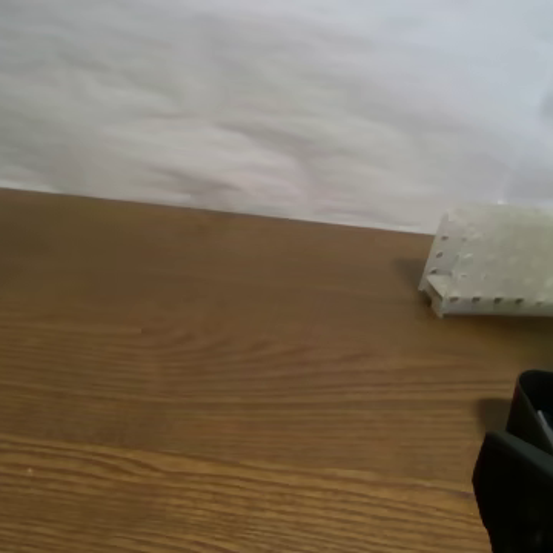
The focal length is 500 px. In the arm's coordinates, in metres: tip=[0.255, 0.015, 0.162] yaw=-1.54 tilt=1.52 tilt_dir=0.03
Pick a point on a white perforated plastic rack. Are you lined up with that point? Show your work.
White perforated plastic rack: pixel (527, 261)
Where the gripper would land if lowered straight down: below the picture
Offset right in the picture ≈ 0.264 m
Offset up in the picture ≈ 0.334 m
Picture right, in the arm's axes = (cos(yaw), sin(yaw)) = (cos(-1.54), sin(-1.54)) = (0.031, -1.000)
Picture up, in the arm's axes = (-sin(yaw), cos(yaw)) = (1.000, 0.031)
Move = offset right × picture right + offset up × picture up = 0.264 × (0.031, -1.000) + 0.334 × (1.000, 0.031) = (0.342, -0.254) m
Goal = tip + move = (0.255, 0.015) + (0.342, -0.254) = (0.597, -0.239) m
Distance to move = √(0.342² + (-0.254)²) = 0.426 m
Lined up (within 0.02 m)? 0.426 ≥ 0.02, so no
